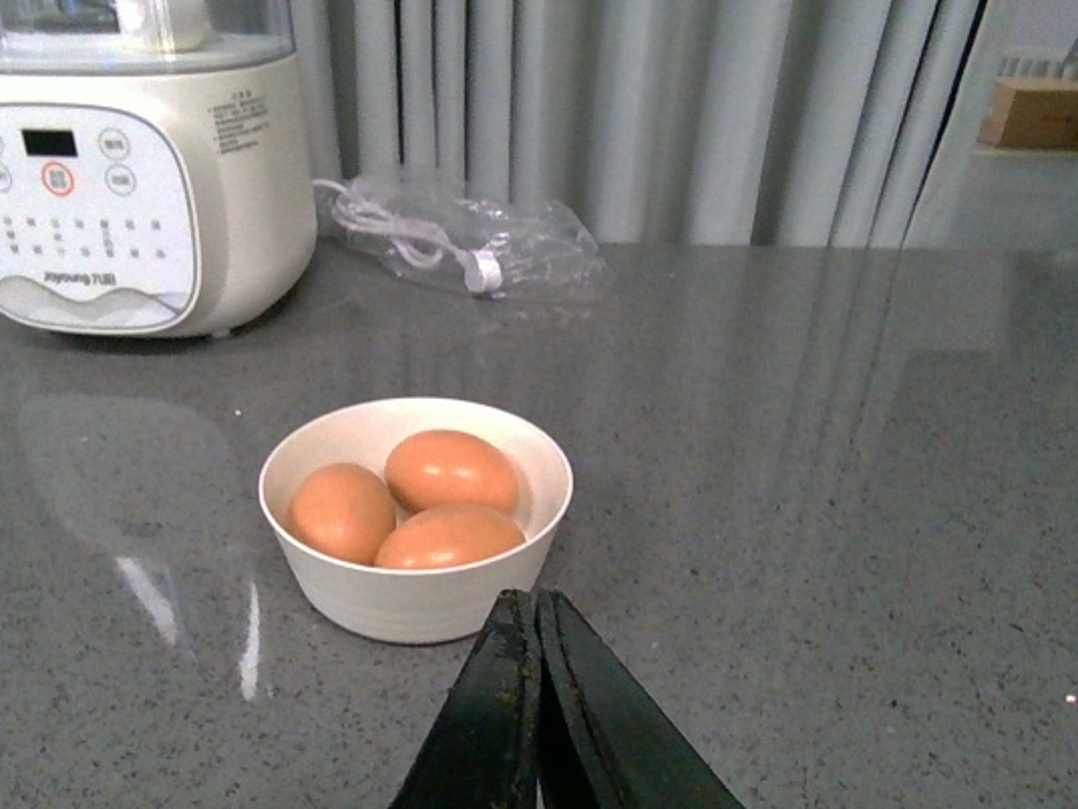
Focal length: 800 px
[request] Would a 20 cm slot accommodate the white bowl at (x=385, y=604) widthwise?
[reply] Yes
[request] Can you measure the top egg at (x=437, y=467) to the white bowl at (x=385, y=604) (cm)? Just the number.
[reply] 7.2
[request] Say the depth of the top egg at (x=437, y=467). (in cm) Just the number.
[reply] 32.5
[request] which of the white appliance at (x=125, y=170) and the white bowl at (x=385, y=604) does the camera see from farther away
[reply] white appliance
